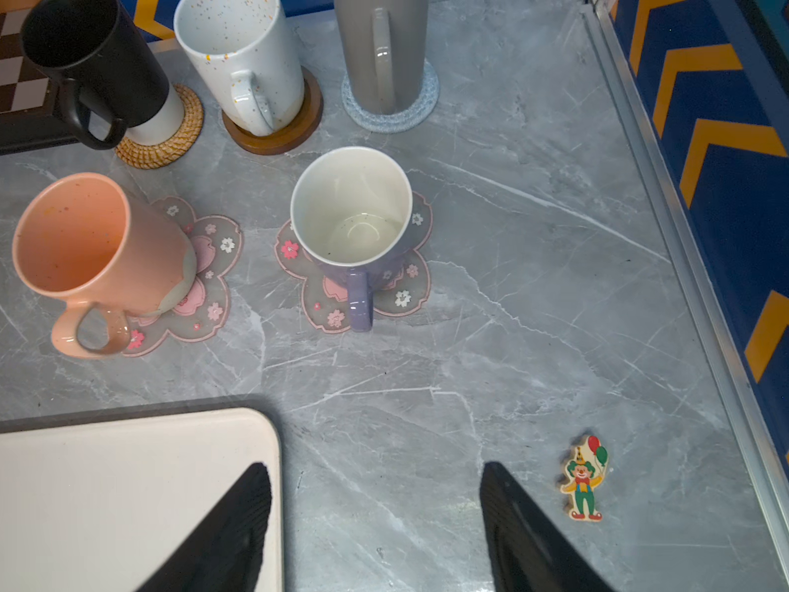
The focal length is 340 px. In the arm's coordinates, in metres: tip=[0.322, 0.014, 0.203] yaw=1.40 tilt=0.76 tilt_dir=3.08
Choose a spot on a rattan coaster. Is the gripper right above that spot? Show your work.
Rattan coaster: at (168, 149)
Spot straight below the gripper: (394, 424)
Error right in the picture ≈ -0.241 m
Error up in the picture ≈ 0.263 m
Picture right, in the arm's axes = (cos(yaw), sin(yaw)) = (cos(1.40), sin(1.40)) = (0.170, 0.985)
Picture up, in the arm's axes = (-sin(yaw), cos(yaw)) = (-0.985, 0.170)
Move = error right × picture right + error up × picture up = -0.241 × (0.170, 0.985) + 0.263 × (-0.985, 0.170) = (-0.300, -0.193) m
Target = tip + move = (0.322, 0.014) + (-0.300, -0.193) = (0.022, -0.179) m
Distance to move = √((-0.300)² + (-0.193)²) = 0.357 m
Lined up (within 0.02 m)? 0.357 ≥ 0.02, so no
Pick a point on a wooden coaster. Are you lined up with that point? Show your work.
Wooden coaster: at (280, 142)
Spot straight below the gripper: (394, 424)
Error right in the picture ≈ -0.113 m
Error up in the picture ≈ 0.259 m
Picture right, in the arm's axes = (cos(yaw), sin(yaw)) = (cos(1.40), sin(1.40)) = (0.170, 0.985)
Picture up, in the arm's axes = (-sin(yaw), cos(yaw)) = (-0.985, 0.170)
Move = error right × picture right + error up × picture up = -0.113 × (0.170, 0.985) + 0.259 × (-0.985, 0.170) = (-0.274, -0.067) m
Target = tip + move = (0.322, 0.014) + (-0.274, -0.067) = (0.048, -0.053) m
Distance to move = √((-0.274)² + (-0.067)²) = 0.282 m
Lined up (within 0.02 m)? 0.282 ≥ 0.02, so no
